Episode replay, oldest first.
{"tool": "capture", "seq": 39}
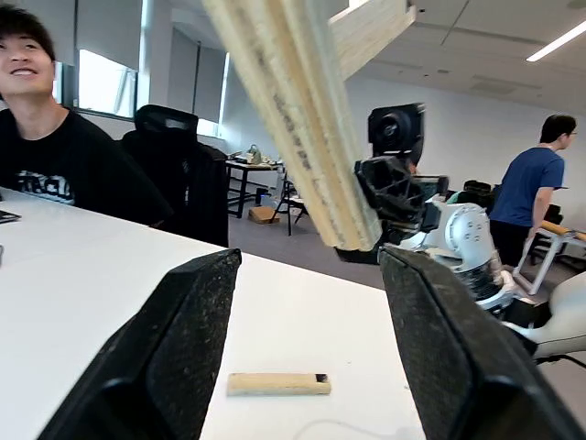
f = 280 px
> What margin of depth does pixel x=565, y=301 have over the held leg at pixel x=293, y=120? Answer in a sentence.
Taking the held leg at pixel x=293, y=120 as the reference, pixel x=565, y=301 is farther away by 15.2 cm.
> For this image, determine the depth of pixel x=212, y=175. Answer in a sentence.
Seen from the camera, pixel x=212, y=175 lies at a depth of 123.4 cm.
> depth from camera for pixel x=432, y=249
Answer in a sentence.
From the viewpoint of this photo, pixel x=432, y=249 is 29.6 cm away.
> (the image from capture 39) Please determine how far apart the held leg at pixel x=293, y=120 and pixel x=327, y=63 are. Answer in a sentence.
Taking depth into account, the held leg at pixel x=293, y=120 and pixel x=327, y=63 are 3.0 cm apart.
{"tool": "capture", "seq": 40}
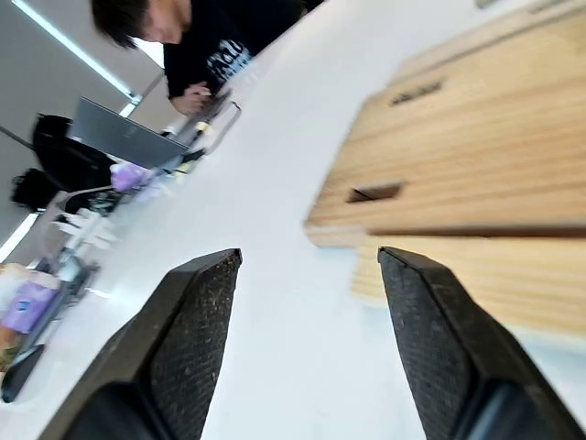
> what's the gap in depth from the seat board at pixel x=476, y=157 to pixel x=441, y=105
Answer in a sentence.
Along the optical axis, pixel x=441, y=105 is offset behind the seat board at pixel x=476, y=157 by 3.7 cm.
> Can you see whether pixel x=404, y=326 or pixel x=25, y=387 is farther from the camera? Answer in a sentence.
Of pixel x=404, y=326 and pixel x=25, y=387, the one farther from the camera is pixel x=25, y=387.
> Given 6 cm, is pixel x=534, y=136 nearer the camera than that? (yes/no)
No.
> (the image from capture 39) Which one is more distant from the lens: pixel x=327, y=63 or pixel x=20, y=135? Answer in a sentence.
In terms of distance to the camera, between pixel x=327, y=63 and pixel x=20, y=135 the larger belongs to pixel x=20, y=135.
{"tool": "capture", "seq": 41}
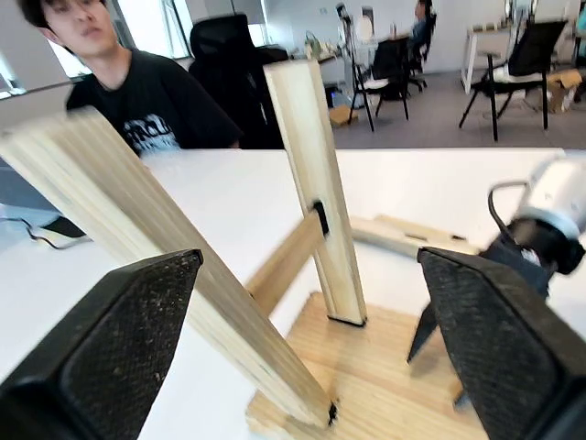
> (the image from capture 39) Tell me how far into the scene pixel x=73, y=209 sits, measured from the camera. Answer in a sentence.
The range from the camera to pixel x=73, y=209 is 81.7 cm.
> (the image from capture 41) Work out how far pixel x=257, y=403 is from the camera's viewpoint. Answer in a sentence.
In camera coordinates, pixel x=257, y=403 has a depth of 23.5 cm.
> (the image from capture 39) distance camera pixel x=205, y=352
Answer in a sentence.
The camera's distance to pixel x=205, y=352 comes out to 7.4 cm.
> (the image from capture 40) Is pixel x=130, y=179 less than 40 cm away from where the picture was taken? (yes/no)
No.
